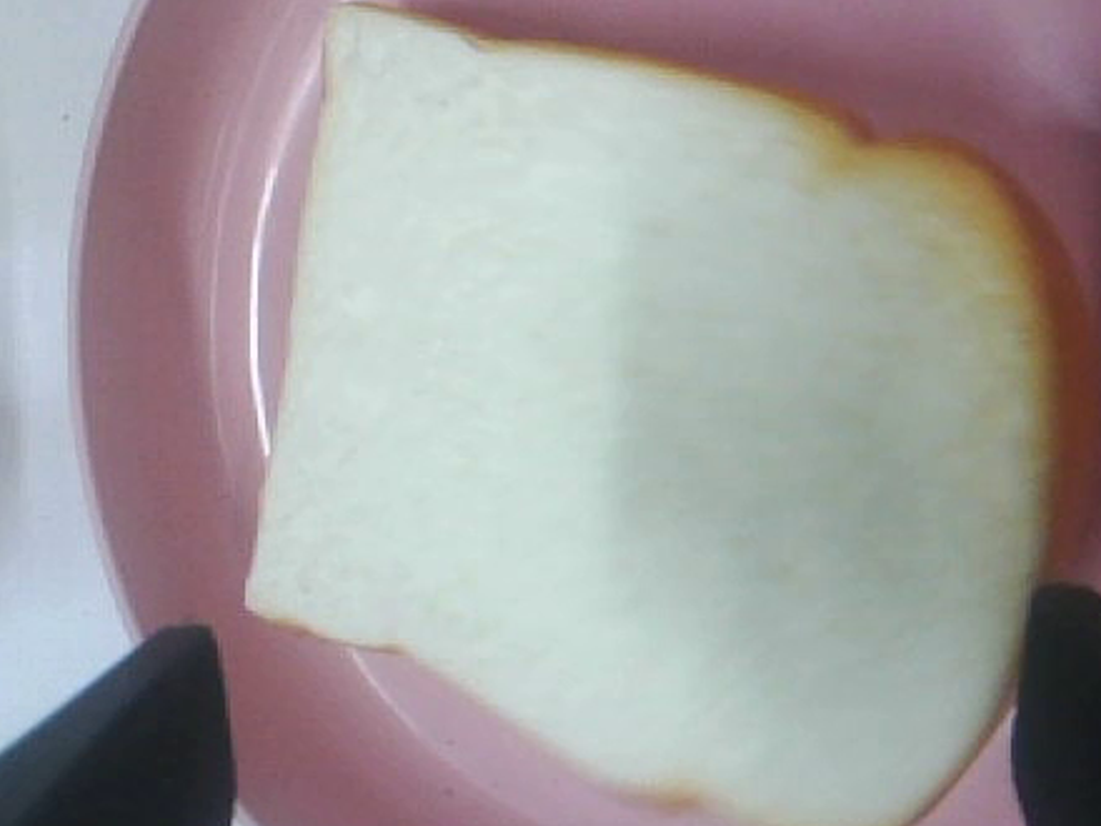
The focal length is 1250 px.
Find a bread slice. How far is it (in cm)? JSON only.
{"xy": [666, 424], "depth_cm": 18.0}
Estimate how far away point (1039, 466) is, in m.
0.16
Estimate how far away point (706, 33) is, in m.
0.19
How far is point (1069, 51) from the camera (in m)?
0.17
